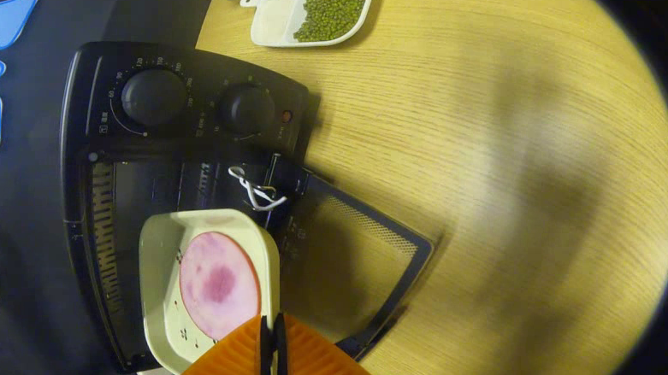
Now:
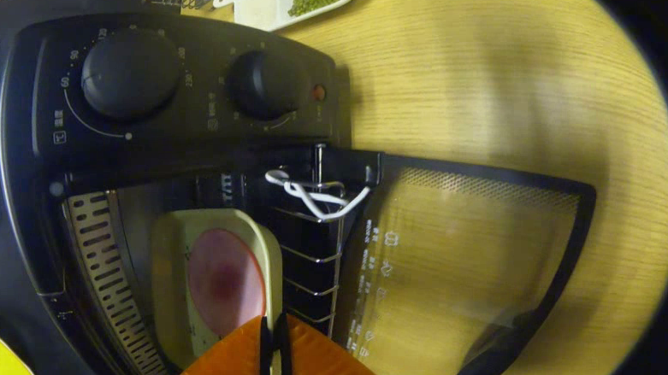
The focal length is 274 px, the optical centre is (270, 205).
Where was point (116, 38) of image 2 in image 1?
[148, 69]
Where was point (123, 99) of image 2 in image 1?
[147, 116]
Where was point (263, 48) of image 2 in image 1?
[249, 80]
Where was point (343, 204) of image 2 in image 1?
[271, 202]
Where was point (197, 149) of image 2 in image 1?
[185, 147]
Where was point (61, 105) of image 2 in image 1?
[107, 108]
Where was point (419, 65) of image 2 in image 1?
[371, 111]
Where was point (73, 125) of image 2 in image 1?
[112, 122]
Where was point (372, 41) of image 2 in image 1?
[345, 80]
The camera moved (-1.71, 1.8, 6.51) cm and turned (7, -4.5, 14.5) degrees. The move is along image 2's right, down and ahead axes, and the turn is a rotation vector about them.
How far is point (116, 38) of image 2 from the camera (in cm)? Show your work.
Same point in image 1: (148, 69)
Lens distortion: too large to triangulate
Depth by eye: about 6.7 cm
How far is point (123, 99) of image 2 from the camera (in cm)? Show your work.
Same point in image 1: (147, 116)
Lens distortion: too large to triangulate
Depth by eye: about 7.4 cm
